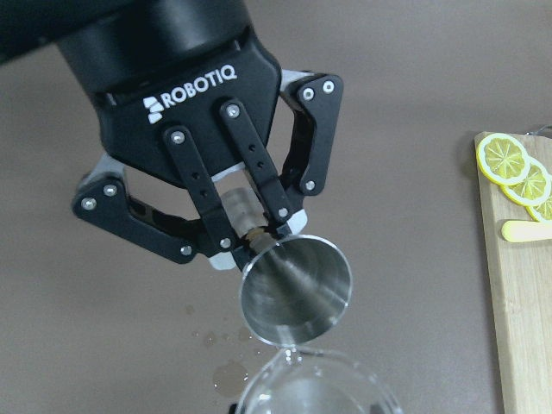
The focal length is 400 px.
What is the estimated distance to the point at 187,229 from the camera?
0.201 meters

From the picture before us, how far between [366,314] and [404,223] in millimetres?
100

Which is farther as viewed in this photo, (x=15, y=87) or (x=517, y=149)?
(x=517, y=149)

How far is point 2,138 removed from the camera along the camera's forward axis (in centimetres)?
34.5

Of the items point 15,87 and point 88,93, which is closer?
point 88,93

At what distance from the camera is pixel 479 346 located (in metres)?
0.396

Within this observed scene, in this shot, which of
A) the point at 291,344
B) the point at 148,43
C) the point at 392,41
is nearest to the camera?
the point at 148,43

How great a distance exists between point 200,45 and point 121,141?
53mm

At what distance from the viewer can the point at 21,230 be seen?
1.091 ft

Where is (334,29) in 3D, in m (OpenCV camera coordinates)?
(0.063, -0.194, 0.440)

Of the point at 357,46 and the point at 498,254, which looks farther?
the point at 357,46

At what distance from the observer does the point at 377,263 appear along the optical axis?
39.2 centimetres

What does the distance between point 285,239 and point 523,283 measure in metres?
0.348

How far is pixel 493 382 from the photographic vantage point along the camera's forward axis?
39.1 cm

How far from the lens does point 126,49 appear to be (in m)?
0.144

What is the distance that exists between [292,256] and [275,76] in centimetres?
8.4

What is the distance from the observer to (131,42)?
143mm

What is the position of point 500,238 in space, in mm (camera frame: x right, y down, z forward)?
(228, 33, 406)

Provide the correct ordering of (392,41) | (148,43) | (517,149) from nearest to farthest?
(148,43) → (517,149) → (392,41)

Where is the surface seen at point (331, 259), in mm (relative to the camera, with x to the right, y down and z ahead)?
(23, 23, 171)

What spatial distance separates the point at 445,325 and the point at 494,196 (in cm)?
14.4

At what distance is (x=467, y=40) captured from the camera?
476 millimetres
